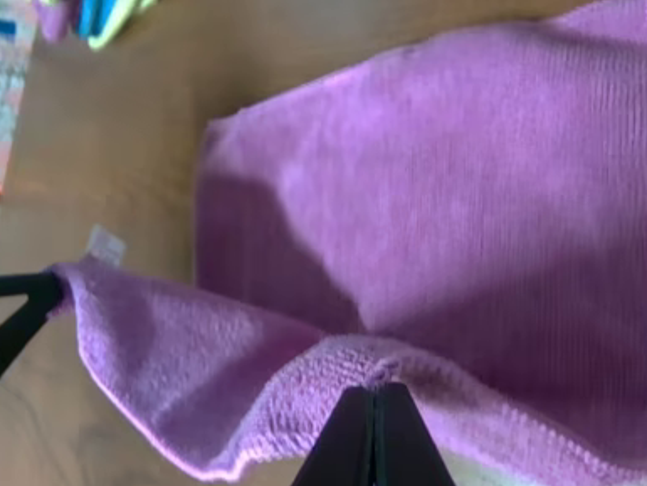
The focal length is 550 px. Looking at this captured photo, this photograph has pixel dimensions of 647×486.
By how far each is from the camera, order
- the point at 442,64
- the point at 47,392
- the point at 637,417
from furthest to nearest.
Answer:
the point at 47,392 > the point at 442,64 > the point at 637,417

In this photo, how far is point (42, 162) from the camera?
728 mm

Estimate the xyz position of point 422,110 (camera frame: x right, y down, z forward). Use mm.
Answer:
(45, -60, 240)

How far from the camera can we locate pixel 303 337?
259 millimetres

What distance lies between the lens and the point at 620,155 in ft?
0.562

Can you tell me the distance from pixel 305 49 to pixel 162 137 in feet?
0.604

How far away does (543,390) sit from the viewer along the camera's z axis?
18.2 centimetres

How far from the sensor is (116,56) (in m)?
0.576

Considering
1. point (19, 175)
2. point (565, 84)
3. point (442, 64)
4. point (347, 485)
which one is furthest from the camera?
point (19, 175)

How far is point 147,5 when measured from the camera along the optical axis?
529mm

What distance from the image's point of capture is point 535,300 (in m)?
0.190

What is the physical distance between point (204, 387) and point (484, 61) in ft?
0.601

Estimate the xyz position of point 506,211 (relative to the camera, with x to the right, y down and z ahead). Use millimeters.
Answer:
(70, -12, 203)

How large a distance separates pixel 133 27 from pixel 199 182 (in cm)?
26.1

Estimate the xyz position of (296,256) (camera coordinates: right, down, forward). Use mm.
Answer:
(-14, 7, 299)

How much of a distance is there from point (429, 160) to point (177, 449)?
16.0 cm

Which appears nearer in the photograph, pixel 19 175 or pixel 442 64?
pixel 442 64

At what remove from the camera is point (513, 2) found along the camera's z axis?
0.217 metres

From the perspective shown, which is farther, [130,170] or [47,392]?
[47,392]

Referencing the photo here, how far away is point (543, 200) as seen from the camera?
191mm

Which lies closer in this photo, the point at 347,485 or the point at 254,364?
the point at 347,485

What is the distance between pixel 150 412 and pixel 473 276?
150 mm

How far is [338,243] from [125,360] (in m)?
0.112
